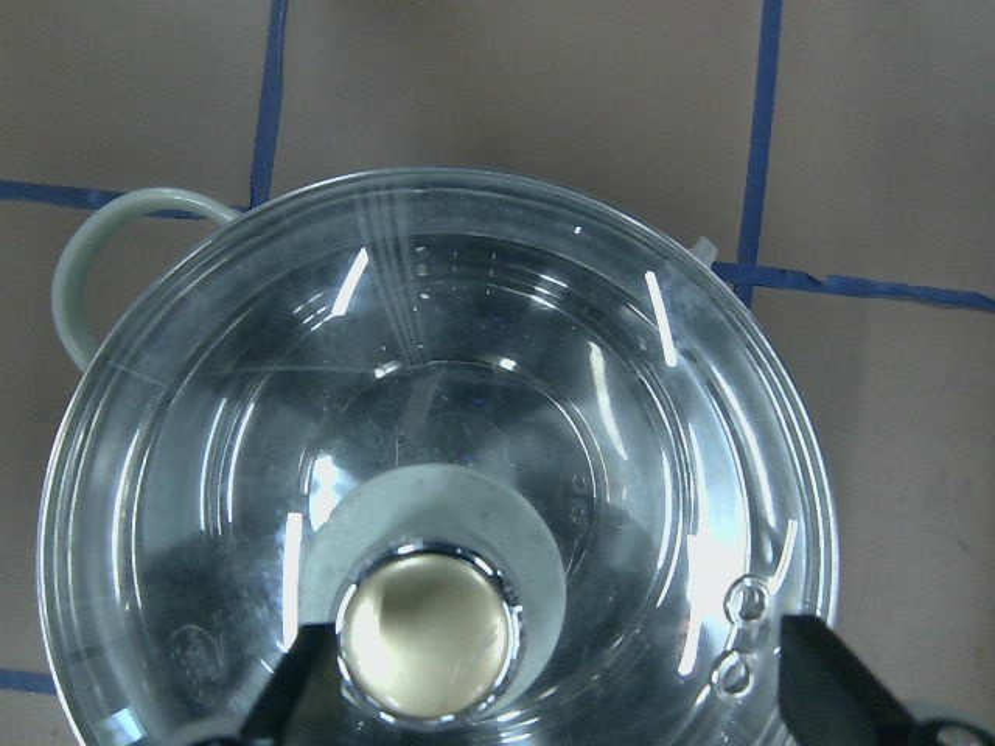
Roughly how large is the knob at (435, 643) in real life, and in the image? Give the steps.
Physical size ≈ 3.9 cm
Edges: (362, 580), (492, 693)
Apparent size = √((492 − 362)² + (693 − 580)²) = 172 px
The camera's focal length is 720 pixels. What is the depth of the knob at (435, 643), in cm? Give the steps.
Distance from the camera = focal length × physical size ÷ apparent size = 720 × 3.9 ÷ 172 = 16.3 cm
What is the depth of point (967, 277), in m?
0.365
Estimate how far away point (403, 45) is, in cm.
35.4
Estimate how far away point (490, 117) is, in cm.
35.6
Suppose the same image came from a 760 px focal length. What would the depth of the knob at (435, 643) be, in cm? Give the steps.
Distance from the camera = focal length × physical size ÷ apparent size = 760 × 3.9 ÷ 172 = 17.2 cm
